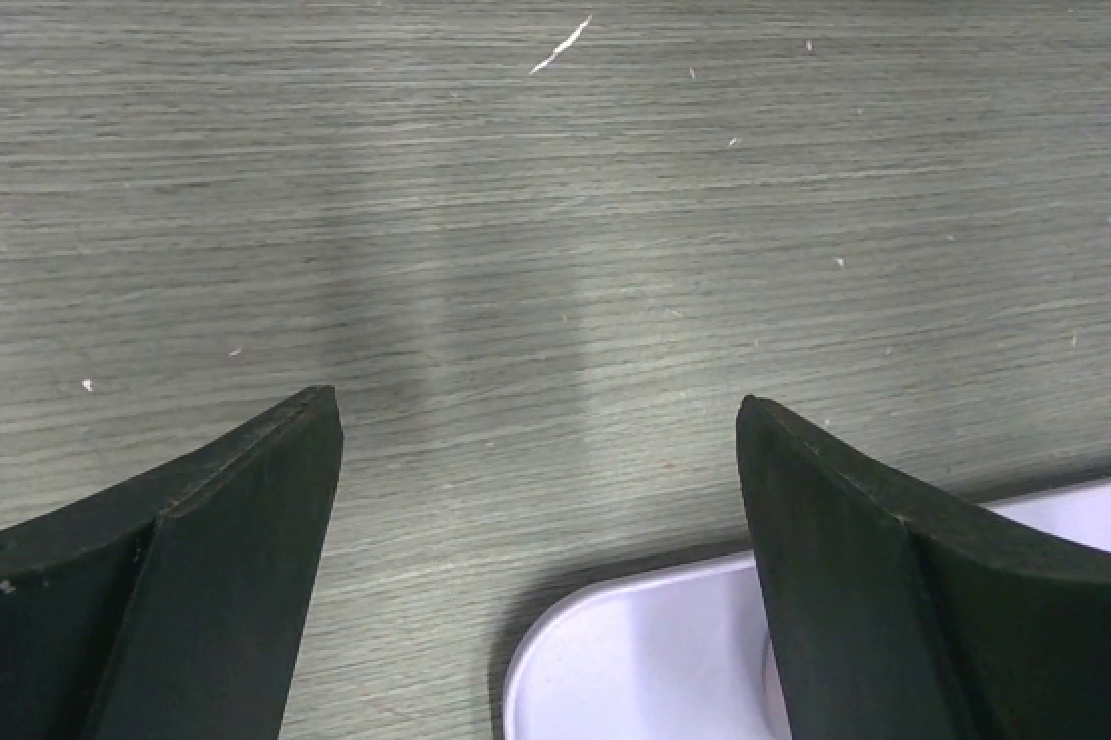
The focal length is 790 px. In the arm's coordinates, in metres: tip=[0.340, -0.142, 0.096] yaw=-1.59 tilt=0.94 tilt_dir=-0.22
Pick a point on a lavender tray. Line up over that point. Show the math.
Lavender tray: pixel (642, 694)
Where the gripper would land: (464, 383)
Error right in the picture ~ 0.057 m
Error up in the picture ~ -0.096 m
Picture right, in the arm's axes = (cos(yaw), sin(yaw)) = (cos(-1.59), sin(-1.59)) = (-0.019, -1.000)
Picture up, in the arm's axes = (-sin(yaw), cos(yaw)) = (1.000, -0.019)
Move = error right * picture right + error up * picture up = 0.057 * (-0.019, -1.000) + (-0.096) * (1.000, -0.019) = (-0.097, -0.055) m
New position = tip + move = (0.340, -0.142) + (-0.097, -0.055) = (0.243, -0.197) m
Length of the move = sqrt((-0.097)**2 + (-0.055)**2) = 0.112 m
Lined up before moving (within 0.02 m)? 0.112 >= 0.02, so no
